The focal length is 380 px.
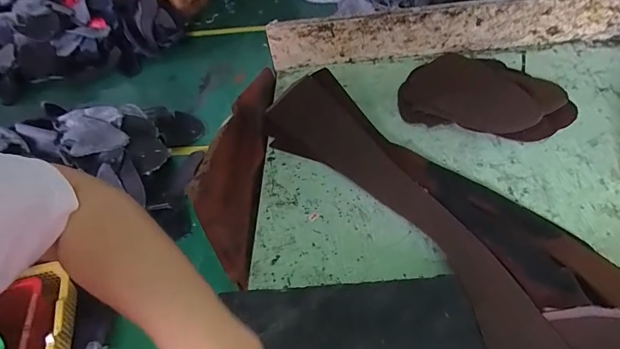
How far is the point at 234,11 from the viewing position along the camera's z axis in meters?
2.488

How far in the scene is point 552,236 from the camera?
0.353 m

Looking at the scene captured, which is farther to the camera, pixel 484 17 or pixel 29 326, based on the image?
pixel 29 326

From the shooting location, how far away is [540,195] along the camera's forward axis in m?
0.395

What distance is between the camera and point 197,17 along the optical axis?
94.05 inches

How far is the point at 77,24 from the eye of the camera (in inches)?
85.37

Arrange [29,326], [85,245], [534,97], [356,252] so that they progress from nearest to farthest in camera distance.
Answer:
[85,245] < [356,252] < [534,97] < [29,326]

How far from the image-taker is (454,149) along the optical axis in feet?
1.477

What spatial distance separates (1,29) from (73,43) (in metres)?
0.368

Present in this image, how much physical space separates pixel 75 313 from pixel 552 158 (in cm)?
121.6

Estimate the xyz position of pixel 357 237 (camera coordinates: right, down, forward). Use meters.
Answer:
(0.048, 0.064, 0.387)

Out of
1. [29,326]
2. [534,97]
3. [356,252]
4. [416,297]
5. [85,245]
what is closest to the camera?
[85,245]

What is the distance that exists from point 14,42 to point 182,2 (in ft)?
3.034

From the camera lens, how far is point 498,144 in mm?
445

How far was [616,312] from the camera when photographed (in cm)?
25.1

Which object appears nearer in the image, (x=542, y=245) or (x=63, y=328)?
(x=542, y=245)

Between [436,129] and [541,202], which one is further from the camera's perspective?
[436,129]

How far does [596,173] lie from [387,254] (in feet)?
0.796

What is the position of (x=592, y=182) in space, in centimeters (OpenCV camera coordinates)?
(29.3, 0.8, 39.8)

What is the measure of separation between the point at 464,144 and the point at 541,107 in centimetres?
10.1

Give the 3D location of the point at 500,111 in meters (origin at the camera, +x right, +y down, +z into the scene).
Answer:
(0.229, -0.075, 0.461)

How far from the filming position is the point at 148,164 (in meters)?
1.377

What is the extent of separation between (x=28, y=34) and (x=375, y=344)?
2567mm
